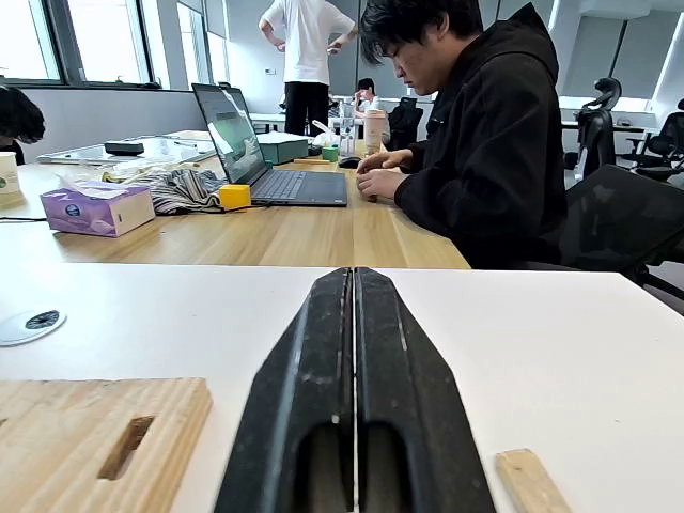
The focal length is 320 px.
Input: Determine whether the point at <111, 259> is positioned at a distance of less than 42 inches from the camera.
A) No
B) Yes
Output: B
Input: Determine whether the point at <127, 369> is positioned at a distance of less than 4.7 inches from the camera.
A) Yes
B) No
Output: B
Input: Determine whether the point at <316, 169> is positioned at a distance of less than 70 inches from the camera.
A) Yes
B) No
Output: A
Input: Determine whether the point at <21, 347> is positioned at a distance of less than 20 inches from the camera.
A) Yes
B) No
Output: A
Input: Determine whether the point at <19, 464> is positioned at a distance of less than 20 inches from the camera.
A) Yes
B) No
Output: A
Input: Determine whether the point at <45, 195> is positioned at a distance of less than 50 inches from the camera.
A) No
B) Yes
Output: B
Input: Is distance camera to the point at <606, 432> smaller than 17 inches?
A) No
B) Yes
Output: B
